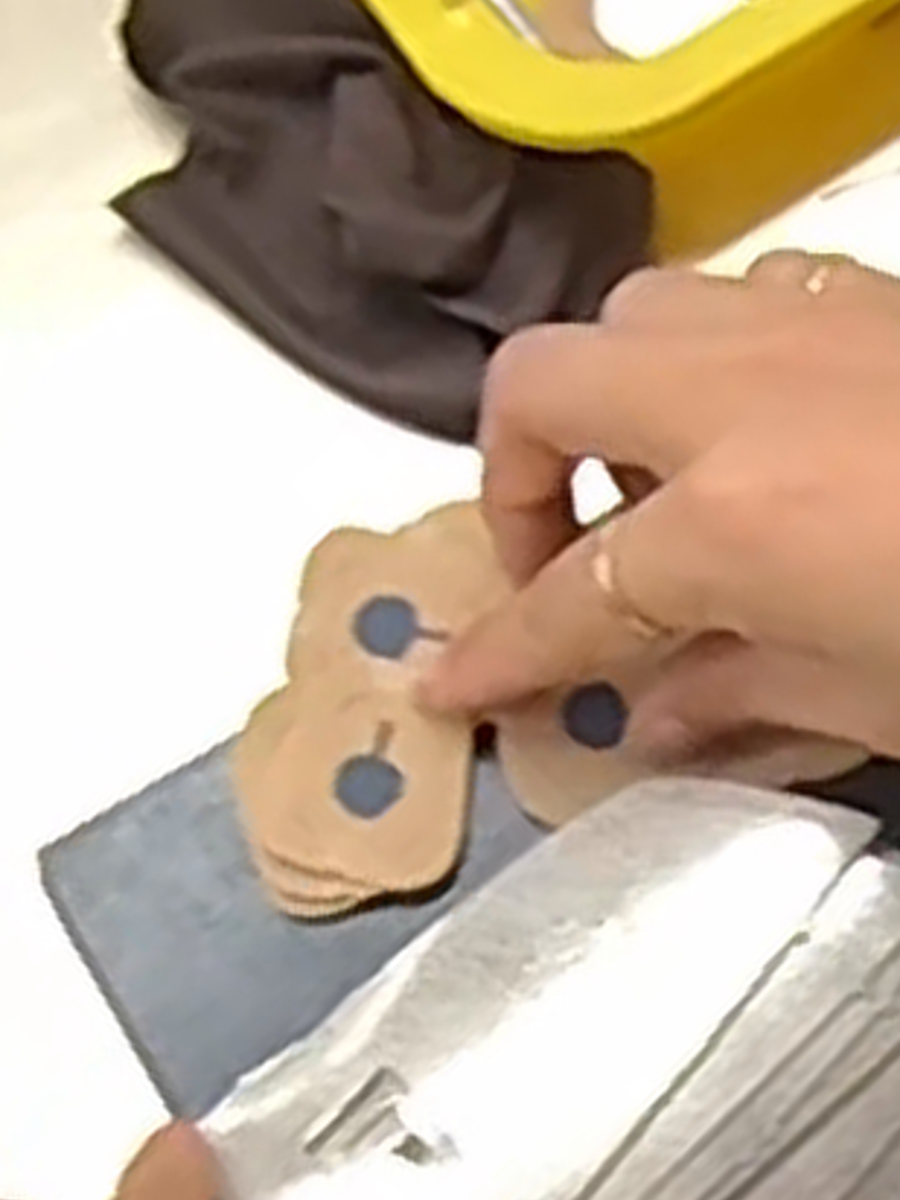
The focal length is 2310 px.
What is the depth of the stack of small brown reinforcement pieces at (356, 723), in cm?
39.6
